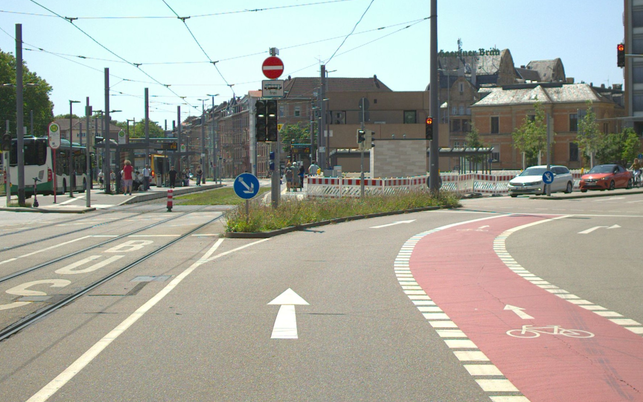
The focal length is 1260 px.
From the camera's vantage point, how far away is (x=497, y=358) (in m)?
10.5

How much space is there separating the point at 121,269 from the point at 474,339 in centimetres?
930

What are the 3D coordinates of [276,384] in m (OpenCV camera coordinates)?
(-0.33, 1.35, 9.26)

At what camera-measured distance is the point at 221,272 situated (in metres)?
19.3

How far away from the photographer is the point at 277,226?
28981 millimetres

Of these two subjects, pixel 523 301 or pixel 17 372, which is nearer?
pixel 17 372

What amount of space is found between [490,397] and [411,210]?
1253 inches

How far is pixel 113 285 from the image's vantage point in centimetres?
1709

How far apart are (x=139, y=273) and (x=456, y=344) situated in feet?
28.3

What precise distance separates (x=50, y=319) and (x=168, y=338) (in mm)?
2117

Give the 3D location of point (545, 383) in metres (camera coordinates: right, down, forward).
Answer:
(1.68, 1.36, 9.44)

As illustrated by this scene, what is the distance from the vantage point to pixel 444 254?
2368 cm

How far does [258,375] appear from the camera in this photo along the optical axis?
9706mm

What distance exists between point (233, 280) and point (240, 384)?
8.44m

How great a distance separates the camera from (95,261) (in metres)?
21.4

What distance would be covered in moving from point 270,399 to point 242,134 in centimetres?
1990

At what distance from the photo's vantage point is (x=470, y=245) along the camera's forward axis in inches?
1033

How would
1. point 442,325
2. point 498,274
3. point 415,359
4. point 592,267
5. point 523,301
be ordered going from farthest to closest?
point 592,267
point 498,274
point 523,301
point 442,325
point 415,359

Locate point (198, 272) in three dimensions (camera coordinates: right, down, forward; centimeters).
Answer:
(-188, 109, 1923)

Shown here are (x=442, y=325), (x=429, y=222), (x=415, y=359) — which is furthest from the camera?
(x=429, y=222)

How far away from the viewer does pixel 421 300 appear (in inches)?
604

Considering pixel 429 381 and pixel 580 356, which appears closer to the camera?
pixel 429 381

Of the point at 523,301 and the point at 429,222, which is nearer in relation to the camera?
the point at 523,301
